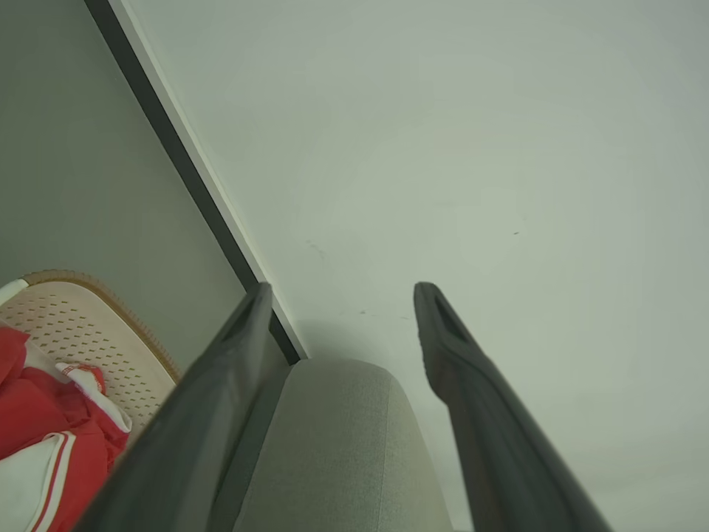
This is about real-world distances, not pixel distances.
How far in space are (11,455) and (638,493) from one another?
1.625 m

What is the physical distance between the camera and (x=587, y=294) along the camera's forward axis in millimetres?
734

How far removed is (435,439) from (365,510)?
24.36 inches

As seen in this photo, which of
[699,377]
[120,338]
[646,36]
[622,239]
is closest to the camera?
[120,338]

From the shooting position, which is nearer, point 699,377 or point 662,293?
point 662,293

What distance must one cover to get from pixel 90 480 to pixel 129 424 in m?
0.108

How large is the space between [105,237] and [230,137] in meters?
0.263

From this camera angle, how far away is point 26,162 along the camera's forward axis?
1.419 feet

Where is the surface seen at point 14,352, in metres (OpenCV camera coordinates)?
(-0.363, 0.091, 0.352)

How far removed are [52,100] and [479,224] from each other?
2.297 feet

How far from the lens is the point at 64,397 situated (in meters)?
0.382

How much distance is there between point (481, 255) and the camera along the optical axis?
71.5cm

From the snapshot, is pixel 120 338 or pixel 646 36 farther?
pixel 646 36

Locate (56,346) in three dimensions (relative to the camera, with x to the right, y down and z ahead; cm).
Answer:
(-36.0, 9.7, 40.7)

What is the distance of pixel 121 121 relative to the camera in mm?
586

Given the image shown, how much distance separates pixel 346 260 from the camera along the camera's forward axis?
2.484ft

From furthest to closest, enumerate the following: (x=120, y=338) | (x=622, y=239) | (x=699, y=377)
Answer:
(x=699, y=377) > (x=622, y=239) > (x=120, y=338)

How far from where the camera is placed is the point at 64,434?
12.86 inches

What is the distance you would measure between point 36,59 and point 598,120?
0.810 meters

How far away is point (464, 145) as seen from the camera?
602mm

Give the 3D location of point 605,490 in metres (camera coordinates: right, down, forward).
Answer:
(0.839, 0.748, 1.147)

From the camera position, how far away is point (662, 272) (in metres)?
0.679

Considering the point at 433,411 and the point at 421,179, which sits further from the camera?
the point at 433,411
